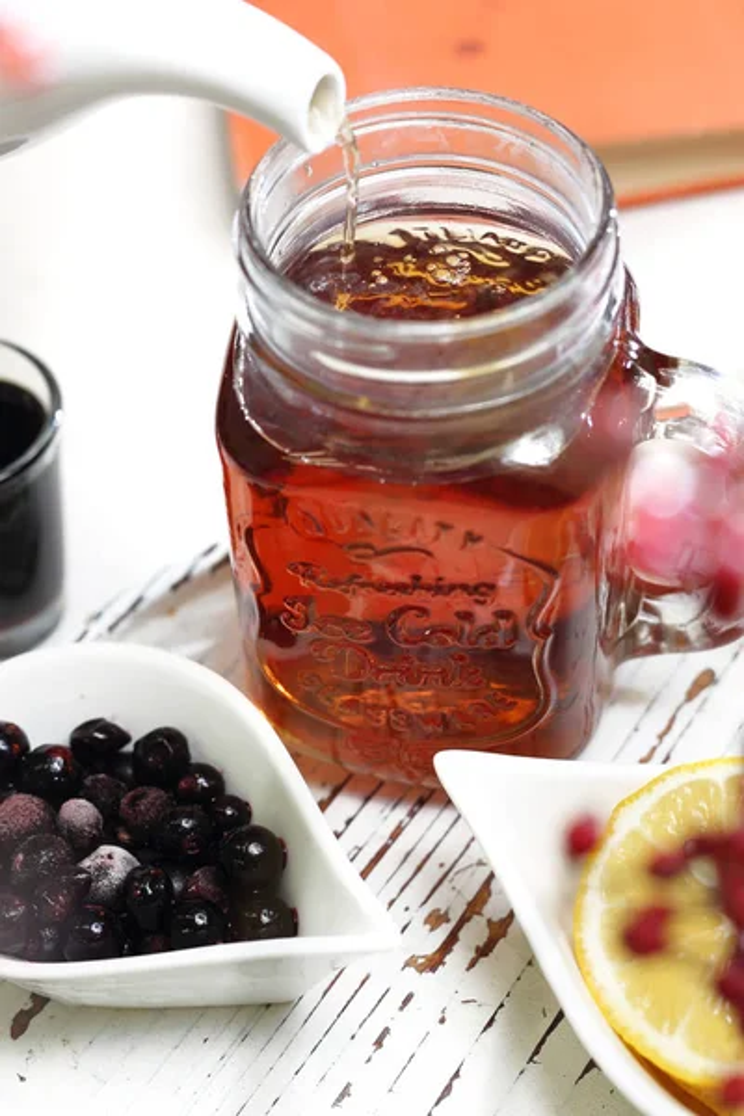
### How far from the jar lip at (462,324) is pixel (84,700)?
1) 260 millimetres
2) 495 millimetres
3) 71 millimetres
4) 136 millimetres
4)

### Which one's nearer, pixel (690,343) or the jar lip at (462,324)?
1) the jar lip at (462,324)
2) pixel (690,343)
1)

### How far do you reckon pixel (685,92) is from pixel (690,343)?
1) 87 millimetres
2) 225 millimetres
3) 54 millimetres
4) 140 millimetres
1)

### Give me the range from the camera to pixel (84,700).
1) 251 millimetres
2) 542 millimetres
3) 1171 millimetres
2)

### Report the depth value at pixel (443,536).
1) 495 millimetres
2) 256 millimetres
1)

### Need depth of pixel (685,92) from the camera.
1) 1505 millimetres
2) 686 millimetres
2)

